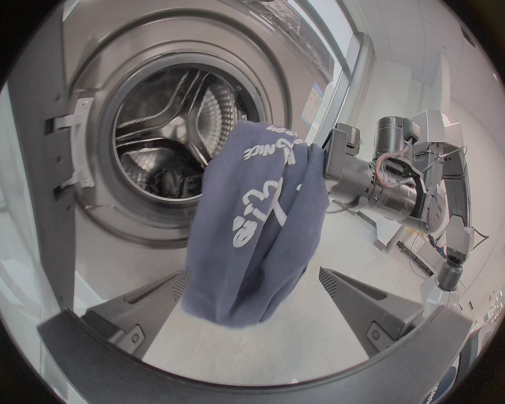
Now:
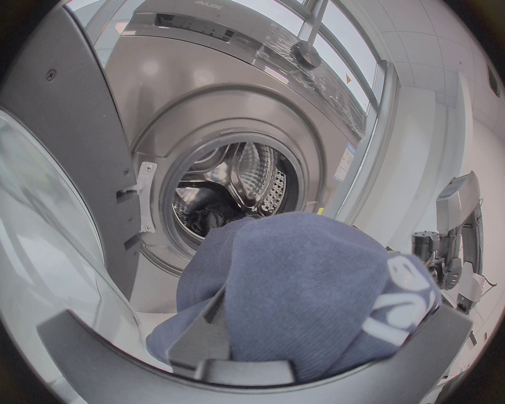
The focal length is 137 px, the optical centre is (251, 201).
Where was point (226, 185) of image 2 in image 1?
[185, 144]
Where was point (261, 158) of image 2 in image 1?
[222, 109]
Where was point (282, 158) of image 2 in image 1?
[238, 89]
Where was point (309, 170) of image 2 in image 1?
[271, 104]
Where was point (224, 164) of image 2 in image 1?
[182, 119]
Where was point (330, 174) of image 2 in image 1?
[296, 114]
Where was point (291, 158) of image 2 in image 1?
[248, 86]
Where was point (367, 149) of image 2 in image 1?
[336, 115]
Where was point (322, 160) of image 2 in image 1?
[286, 95]
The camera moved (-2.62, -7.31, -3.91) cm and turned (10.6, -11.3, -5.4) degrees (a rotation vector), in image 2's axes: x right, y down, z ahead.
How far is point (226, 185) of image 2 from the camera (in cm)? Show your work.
Match in image 1: (185, 144)
Lens distortion: too large to triangulate
Depth by eye ≈ 54.2 cm
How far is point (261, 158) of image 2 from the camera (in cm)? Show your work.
Match in image 1: (222, 109)
Lens distortion: too large to triangulate
Depth by eye ≈ 57.9 cm
